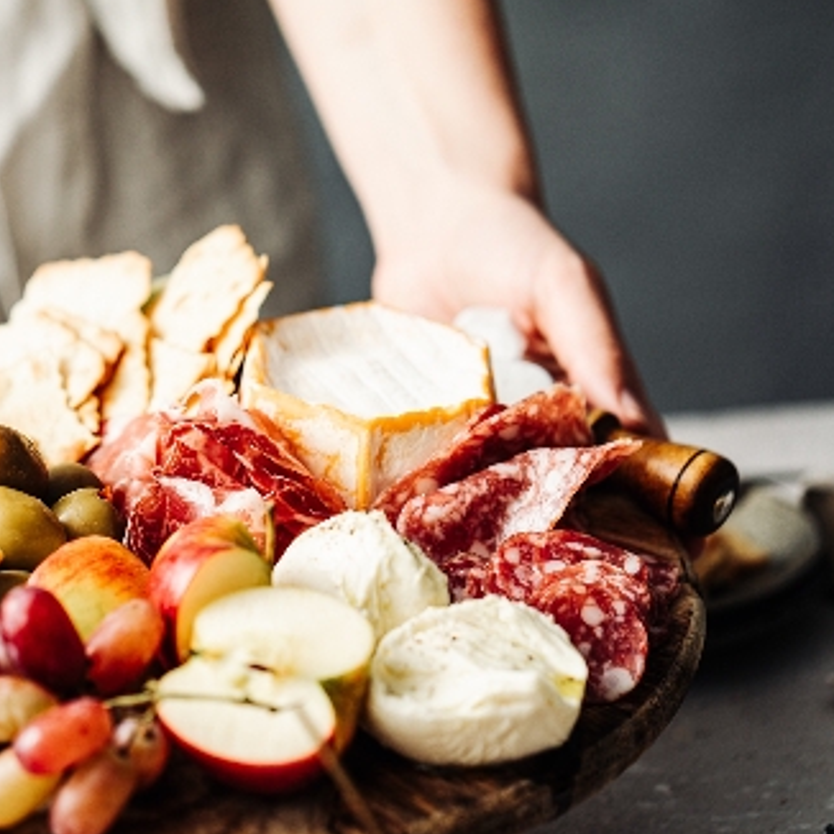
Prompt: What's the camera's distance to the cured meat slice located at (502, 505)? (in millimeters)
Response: approximately 874 mm

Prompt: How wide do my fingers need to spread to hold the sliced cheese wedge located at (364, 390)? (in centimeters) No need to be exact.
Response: approximately 9 cm

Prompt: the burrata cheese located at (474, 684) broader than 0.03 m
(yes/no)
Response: yes

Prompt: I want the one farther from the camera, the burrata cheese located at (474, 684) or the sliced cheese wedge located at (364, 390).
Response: the sliced cheese wedge

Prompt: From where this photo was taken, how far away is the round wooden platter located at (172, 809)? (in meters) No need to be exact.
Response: approximately 0.74 m

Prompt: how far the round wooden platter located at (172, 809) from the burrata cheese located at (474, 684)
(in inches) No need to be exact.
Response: approximately 4 in

